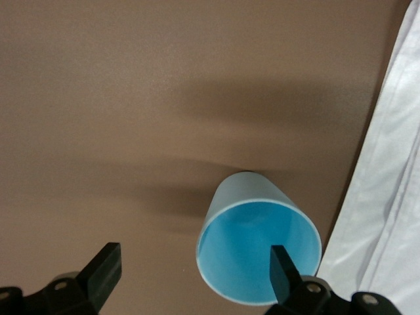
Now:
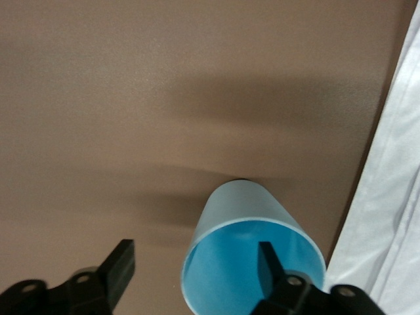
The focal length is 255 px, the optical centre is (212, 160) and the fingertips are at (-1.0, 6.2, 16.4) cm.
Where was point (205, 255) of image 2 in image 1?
[216, 238]
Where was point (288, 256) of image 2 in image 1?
[289, 239]
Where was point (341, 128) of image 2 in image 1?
[337, 126]
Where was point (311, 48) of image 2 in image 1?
[310, 54]
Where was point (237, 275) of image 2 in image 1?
[246, 257]
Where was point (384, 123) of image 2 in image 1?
[376, 121]
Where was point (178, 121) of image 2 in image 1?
[190, 118]
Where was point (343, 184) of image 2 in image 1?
[339, 176]
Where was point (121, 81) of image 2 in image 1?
[141, 81]
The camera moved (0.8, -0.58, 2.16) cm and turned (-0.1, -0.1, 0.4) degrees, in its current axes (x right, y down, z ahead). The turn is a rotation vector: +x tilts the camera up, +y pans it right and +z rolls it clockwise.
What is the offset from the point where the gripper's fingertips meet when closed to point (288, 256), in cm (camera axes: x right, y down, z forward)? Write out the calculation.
In image 1: (289, 239)
Lens distortion: small
Without the rotation = (289, 239) rotated by (0.1, 0.1, -0.4) degrees = (290, 238)
Shift in y = 238 - 256 = -18 px
Pixels from centre = 238 - 160 = 78 px
Depth = (focal length * move down - pixels from centre * move ahead) / shift = (255 * (-0.58) - 78 * 2.16) / (-18) = (-147.9 - 168.48) / (-18) = -316.38 / (-18) = 17.6 cm
Right of the camera = (x - centre x) * depth / focal length = (288 - 212) * 17.6 / 255 = 5.2 cm
Down from the camera = (y - centre y) * depth / focal length = (256 - 160) * 17.6 / 255 = 6.6 cm
Offset = (right, down, depth) - fingertips = (5.2, 6.6, 17.6) - (-1.0, 6.2, 16.4) = (6.2, 0.4, 1.2) cm
Between the fingers? no
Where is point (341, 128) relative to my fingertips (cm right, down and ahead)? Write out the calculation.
In image 1: (337, 126)
Lens distortion: small
Without the rotation = (337, 126) rotated by (0.1, 0.1, -0.4) degrees = (337, 125)
Shift in x = 337 - 341 = -4 px, too small to triangulate
Depth ~ 19.2 cm
Right of the camera = (x - centre x) * depth / focal length = (341 - 212) * 19.2 / 255 = 9.7 cm
Down from the camera = (y - centre y) * depth / focal length = (128 - 160) * 19.2 / 255 = -2.4 cm
Offset = (right, down, depth) - fingertips = (9.7, -2.4, 19.2) - (-1.0, 6.2, 16.4) = (10.7, -8.6, 2.8) cm
Between the fingers? no
